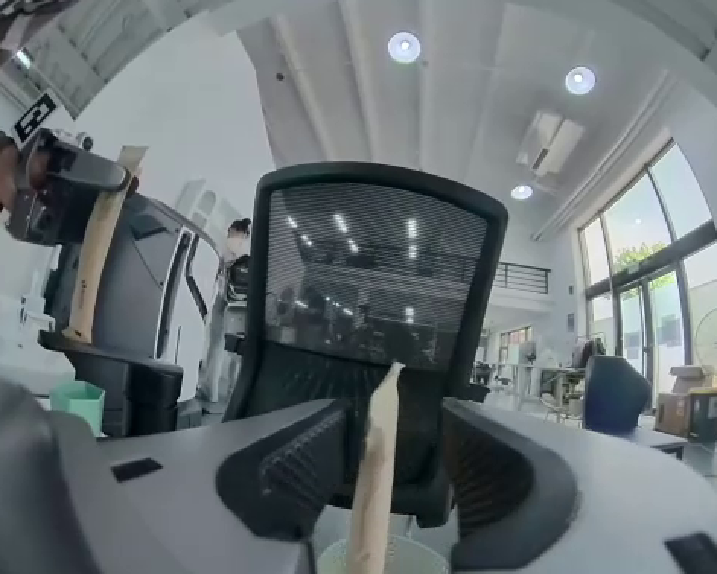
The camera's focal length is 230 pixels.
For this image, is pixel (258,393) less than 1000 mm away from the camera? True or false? True
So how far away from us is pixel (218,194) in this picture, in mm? 2284 mm
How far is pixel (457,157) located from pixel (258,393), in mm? 6708 mm
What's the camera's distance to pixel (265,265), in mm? 462 mm
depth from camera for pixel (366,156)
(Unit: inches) 250.9 in
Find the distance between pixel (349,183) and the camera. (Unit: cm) 37.8 cm
